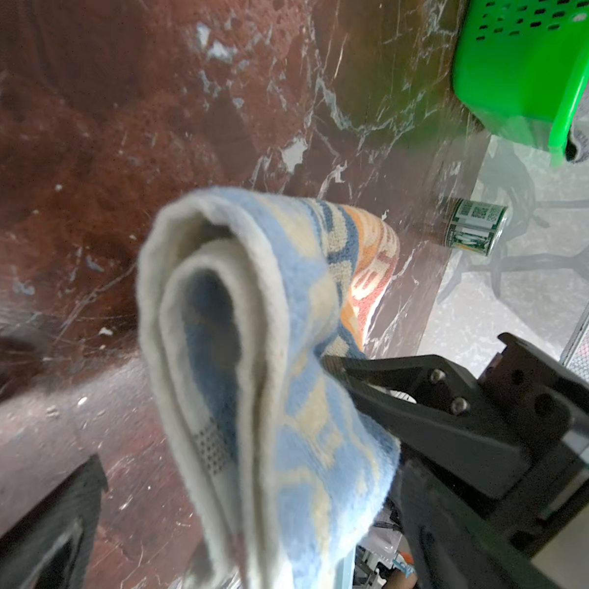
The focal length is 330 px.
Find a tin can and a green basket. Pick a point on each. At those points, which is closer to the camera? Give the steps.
Tin can: pixel (478, 219), depth ≈ 48.9 cm
Green basket: pixel (531, 43), depth ≈ 24.9 cm
Compare the depths: 24.9 < 48.9
Answer: green basket
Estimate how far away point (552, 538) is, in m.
0.12
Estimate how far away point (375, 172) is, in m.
0.25
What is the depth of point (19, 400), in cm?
10.5
